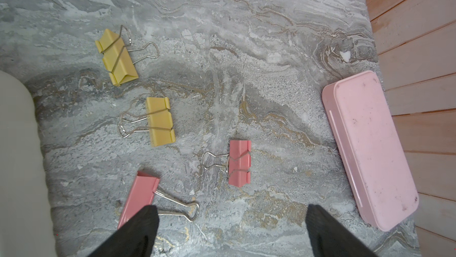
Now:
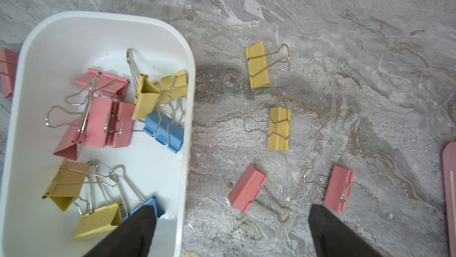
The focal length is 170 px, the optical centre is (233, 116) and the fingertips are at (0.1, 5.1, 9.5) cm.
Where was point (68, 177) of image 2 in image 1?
out of view
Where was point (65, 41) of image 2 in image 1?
out of view
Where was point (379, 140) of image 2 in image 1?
[268, 102]
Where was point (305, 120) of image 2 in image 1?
[189, 103]
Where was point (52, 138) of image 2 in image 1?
out of view
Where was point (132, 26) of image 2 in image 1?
out of view
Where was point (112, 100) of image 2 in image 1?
out of view
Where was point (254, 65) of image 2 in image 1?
[109, 58]
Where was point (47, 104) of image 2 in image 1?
out of view
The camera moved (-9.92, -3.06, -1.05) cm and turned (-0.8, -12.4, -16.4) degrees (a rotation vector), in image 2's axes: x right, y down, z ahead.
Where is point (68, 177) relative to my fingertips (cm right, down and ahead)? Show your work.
Match in image 1: out of view, so can't triangulate
Depth by eye: about 18.5 cm
Right of the camera: about -17.9 cm
Down from the camera: about 6.2 cm
Offset = (right, down, depth) - fingertips = (-17.9, 6.2, 18.5) - (0.1, 5.1, 9.5) = (-18.0, 1.1, 9.0) cm
If I closed now, would that point be between the fingertips? no
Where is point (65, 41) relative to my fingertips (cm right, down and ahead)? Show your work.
Match in image 1: out of view, so can't triangulate
Depth by eye: about 17.9 cm
Right of the camera: about -17.7 cm
Down from the camera: about -7.4 cm
Offset = (right, down, depth) - fingertips = (-17.7, -7.4, 17.9) - (0.1, 5.1, 9.5) = (-17.8, -12.5, 8.4) cm
If I closed now, would that point be between the fingertips? no
